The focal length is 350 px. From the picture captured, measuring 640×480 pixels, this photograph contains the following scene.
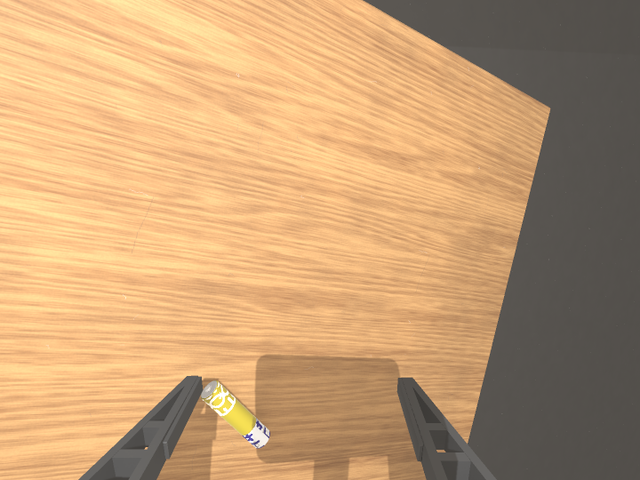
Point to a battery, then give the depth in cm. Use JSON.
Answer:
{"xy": [236, 414], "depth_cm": 17.4}

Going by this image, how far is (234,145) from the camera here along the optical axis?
0.543 ft

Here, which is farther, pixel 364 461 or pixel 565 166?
pixel 565 166

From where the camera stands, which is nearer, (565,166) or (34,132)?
(34,132)

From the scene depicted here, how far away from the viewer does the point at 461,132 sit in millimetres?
224

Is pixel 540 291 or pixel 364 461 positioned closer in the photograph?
pixel 364 461

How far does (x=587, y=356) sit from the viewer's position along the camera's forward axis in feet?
4.957

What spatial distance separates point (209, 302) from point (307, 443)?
0.107 metres

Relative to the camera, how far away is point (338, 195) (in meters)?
0.193

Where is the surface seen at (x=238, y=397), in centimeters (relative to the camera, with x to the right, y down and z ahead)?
(-4.3, 8.3, 18.4)

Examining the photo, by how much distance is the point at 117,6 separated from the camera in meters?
0.139

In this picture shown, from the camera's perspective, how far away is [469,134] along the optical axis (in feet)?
0.745

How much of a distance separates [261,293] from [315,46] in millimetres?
128

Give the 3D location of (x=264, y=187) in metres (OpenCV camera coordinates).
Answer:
(-0.028, -0.026, 0.174)

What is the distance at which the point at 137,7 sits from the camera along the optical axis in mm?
142

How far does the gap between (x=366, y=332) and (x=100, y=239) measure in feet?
0.489

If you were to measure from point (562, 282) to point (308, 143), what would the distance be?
152.4cm

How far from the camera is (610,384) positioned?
1631mm
